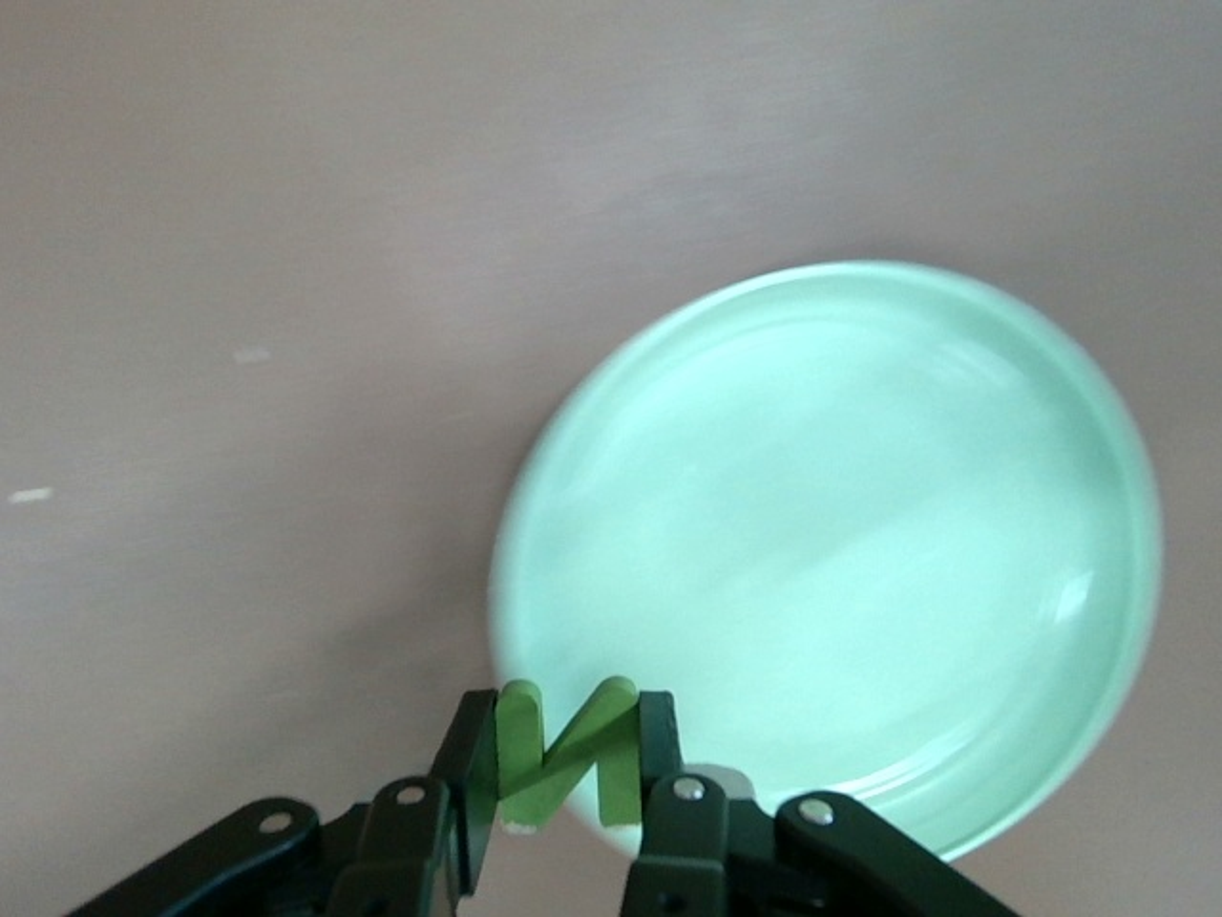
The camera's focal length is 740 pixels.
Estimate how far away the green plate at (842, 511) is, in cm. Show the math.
Actual size ≈ 19.5 cm
Edges: (553, 423), (1143, 649)
Size in the image = √((1143 - 553)² + (649 - 423)²) = 632 px
Distance = focal length · actual size / size in the image = 740 · 19.5 / 632 = 22.8 cm
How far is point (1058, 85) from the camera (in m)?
0.22
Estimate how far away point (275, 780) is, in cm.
24.6
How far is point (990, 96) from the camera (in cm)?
21.9
